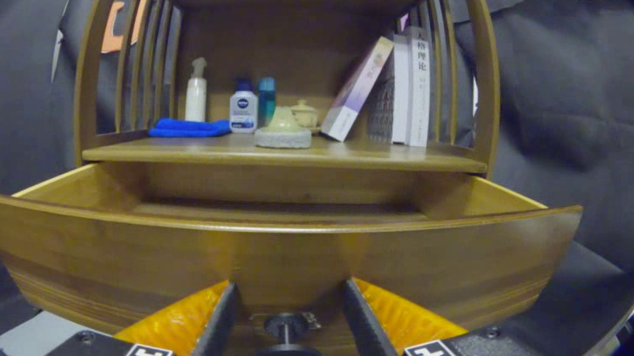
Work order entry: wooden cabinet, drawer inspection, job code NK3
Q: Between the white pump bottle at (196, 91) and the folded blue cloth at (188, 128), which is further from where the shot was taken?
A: the white pump bottle
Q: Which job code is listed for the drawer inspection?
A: The job code listed is NK3.
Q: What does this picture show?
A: It shows a gripper in front of a wooden cabinet with an open drawer and a shelf holding bottles, a blue cloth and books.
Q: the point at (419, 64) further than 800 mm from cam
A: nope
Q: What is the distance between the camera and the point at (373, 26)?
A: 566 mm
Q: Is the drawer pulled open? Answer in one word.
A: Yes
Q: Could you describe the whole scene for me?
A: A wooden cabinet with slatted sides has an open, empty-looking drawer facing the camera. On the shelf above it are bottles, a blue cloth, some small pale items and a few books, one of them leaning. Two orange gripper fingers reach in from the bottom, and dark fabric hangs around the cabinet.
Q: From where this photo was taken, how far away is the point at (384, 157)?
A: 316 mm
